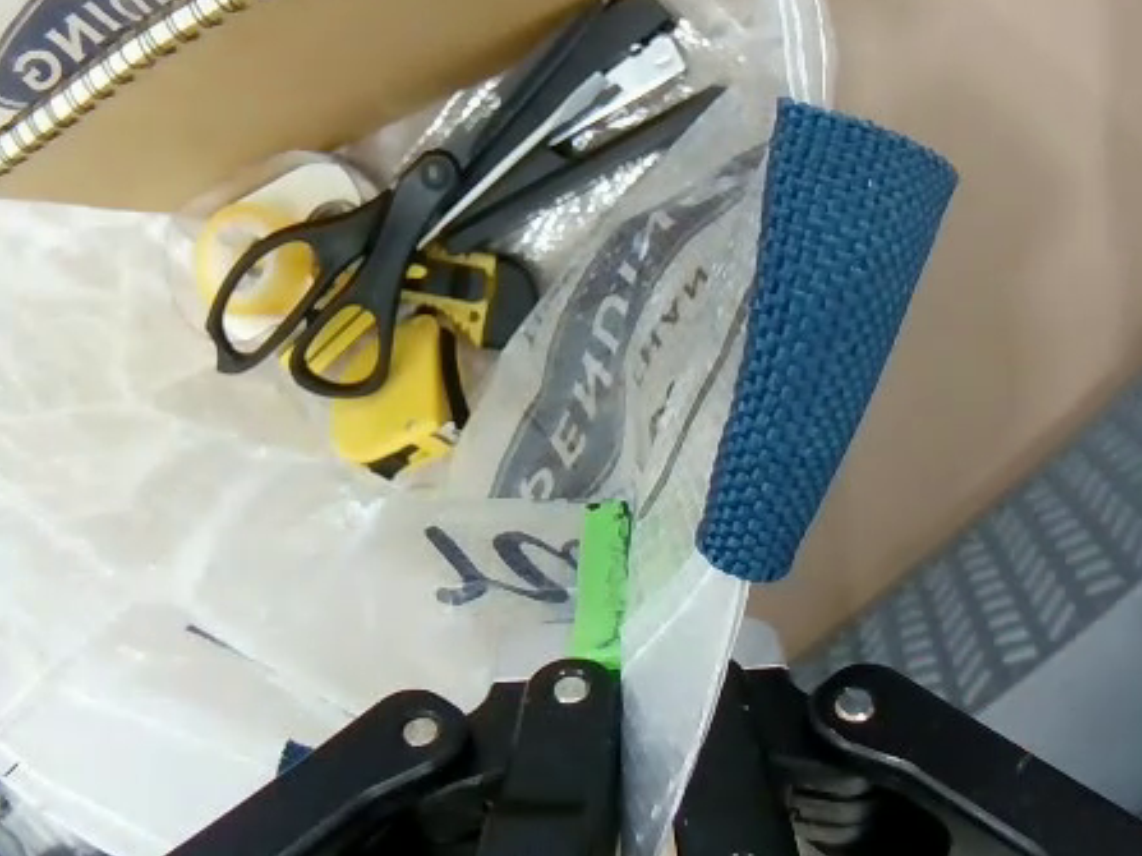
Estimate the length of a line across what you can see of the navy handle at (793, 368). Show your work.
Physical size ≈ 5.3 cm
Edges: (726, 573), (874, 127)
Size in pixels = √((874 - 726)² + (573 - 127)²) = 470 px
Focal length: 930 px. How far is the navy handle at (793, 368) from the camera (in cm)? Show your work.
Depth = focal length · physical size / size in pixels = 930 · 5.3 / 470 = 10.5 cm
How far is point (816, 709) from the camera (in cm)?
9.6
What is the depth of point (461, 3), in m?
0.264
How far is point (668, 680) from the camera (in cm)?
10.2
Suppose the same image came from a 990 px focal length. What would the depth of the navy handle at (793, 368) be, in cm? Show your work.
Depth = focal length · physical size / size in pixels = 990 · 5.3 / 470 = 11.2 cm
